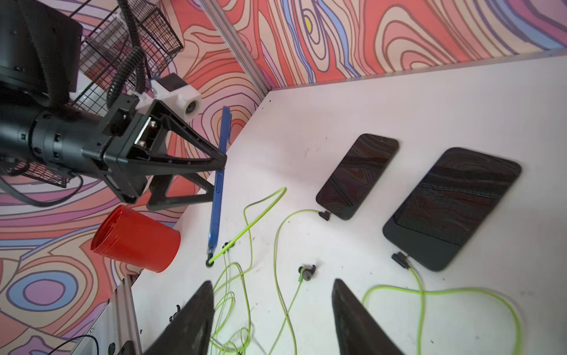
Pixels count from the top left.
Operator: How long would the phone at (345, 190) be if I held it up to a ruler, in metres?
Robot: 0.153
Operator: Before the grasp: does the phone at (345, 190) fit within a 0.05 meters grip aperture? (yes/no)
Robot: no
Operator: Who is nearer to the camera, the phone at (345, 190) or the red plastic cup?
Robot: phone
